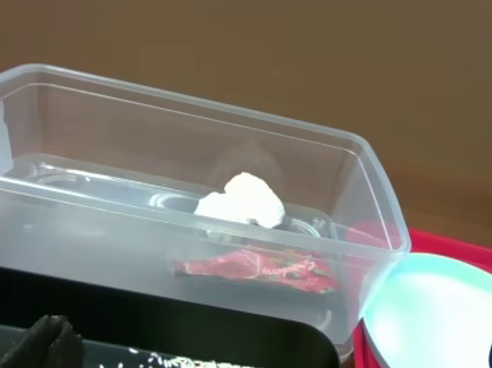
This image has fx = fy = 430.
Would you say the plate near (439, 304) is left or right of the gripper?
right
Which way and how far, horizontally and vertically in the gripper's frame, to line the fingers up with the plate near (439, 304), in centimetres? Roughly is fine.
right 14 / down 19
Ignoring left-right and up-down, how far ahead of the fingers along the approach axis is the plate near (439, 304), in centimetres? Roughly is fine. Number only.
23
